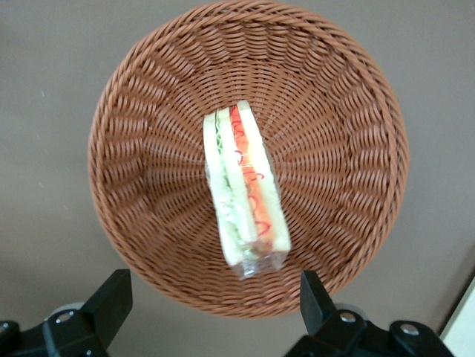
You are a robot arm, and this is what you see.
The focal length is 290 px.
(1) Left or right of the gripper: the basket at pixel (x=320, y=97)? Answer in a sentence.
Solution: In the photo, the basket at pixel (x=320, y=97) is found to the right of the gripper.
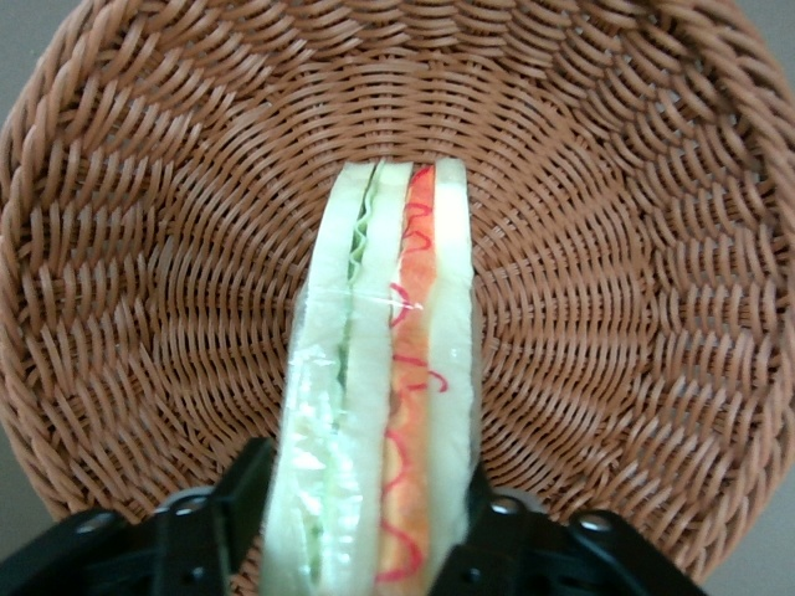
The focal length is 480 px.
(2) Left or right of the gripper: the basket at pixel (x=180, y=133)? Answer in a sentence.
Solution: In the photo, the basket at pixel (x=180, y=133) is found to the left of the gripper.
